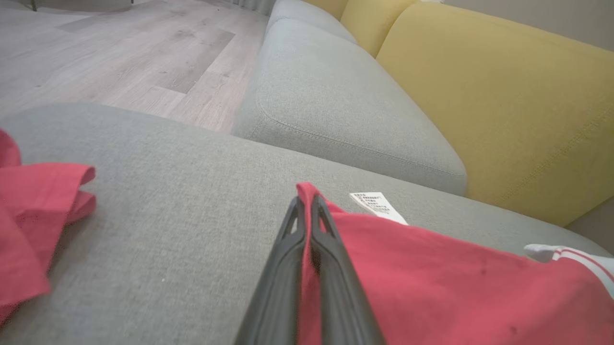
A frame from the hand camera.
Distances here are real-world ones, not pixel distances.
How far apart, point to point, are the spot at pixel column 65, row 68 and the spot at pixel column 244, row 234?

About 1201 millimetres.

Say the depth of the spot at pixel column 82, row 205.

Approximately 139 millimetres.

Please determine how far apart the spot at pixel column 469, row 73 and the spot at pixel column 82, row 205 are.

Close to 902 millimetres.

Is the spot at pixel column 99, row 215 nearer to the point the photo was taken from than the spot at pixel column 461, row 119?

Yes.

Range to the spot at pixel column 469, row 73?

Roughly 687 millimetres.

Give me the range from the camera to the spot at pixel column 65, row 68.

Around 843 millimetres.

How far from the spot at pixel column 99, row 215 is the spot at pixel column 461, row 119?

About 815 millimetres apart.

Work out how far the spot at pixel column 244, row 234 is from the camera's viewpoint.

Maybe 184 millimetres.

